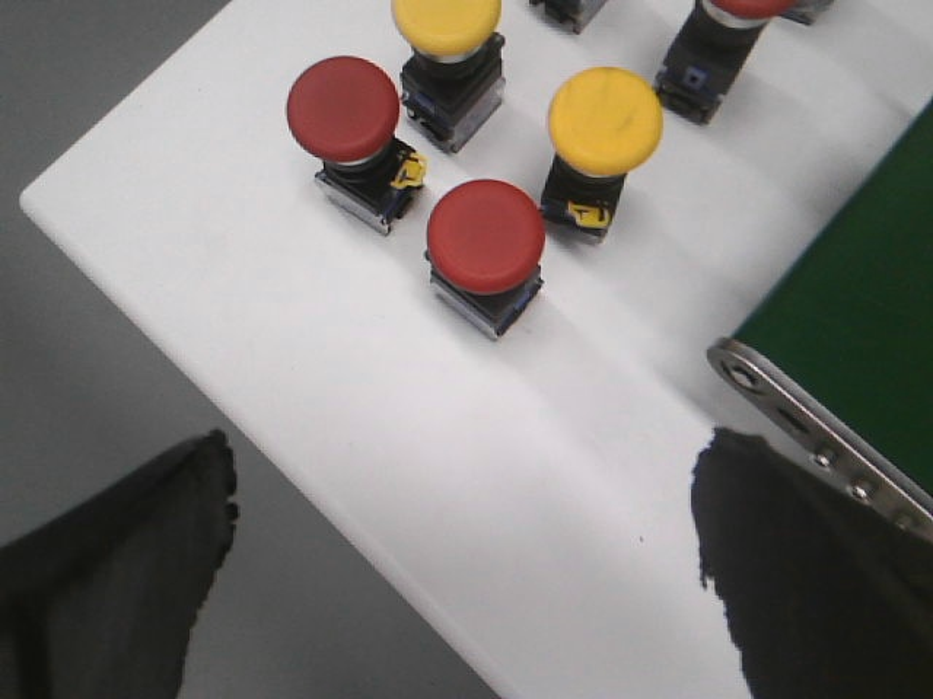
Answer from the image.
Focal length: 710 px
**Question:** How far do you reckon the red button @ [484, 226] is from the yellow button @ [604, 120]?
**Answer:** The vector from the red button @ [484, 226] to the yellow button @ [604, 120] has a length of 0.054 m.

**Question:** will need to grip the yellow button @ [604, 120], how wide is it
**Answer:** The width across the yellow button @ [604, 120] works out to 0.037 m.

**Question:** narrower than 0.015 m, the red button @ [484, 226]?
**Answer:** nope

